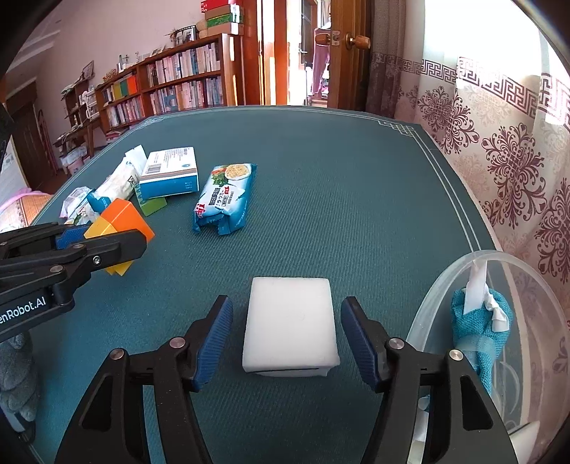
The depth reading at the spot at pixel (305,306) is 106 mm.
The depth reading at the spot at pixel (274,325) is 99 mm.
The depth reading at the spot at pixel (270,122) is 358 mm.
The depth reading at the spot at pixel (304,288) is 113 mm.
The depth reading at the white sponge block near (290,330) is 97 mm.
